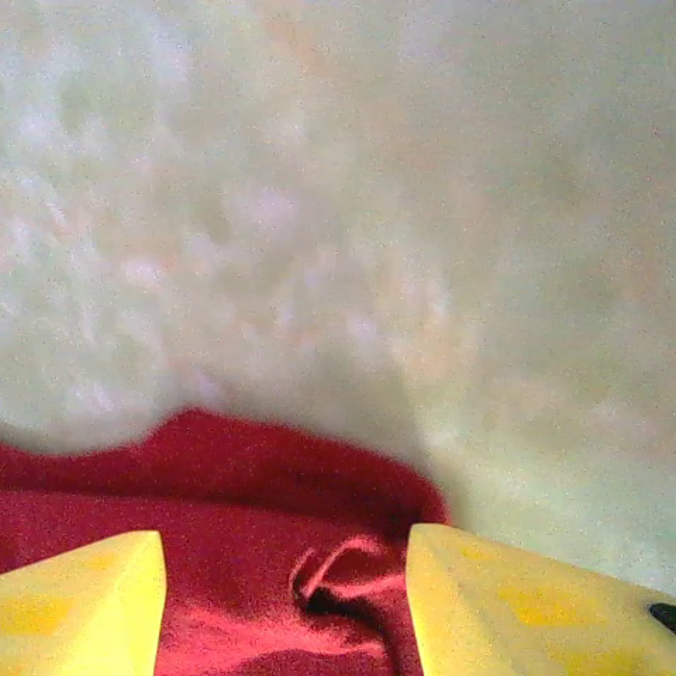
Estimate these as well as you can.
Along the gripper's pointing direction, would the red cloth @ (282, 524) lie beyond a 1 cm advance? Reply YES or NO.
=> YES
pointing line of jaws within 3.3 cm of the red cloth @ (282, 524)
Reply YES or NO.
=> YES
